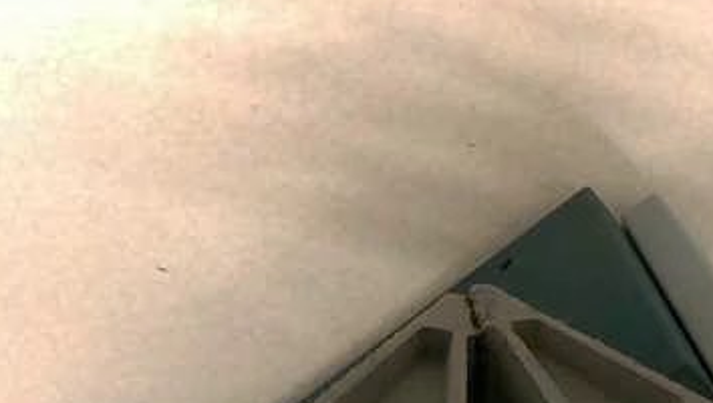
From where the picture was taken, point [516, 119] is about 19.2 cm away.
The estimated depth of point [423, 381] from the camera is 10.0 cm.
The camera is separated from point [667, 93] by 18.7 cm.
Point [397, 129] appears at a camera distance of 19.5 cm.
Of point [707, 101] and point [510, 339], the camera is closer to point [510, 339].
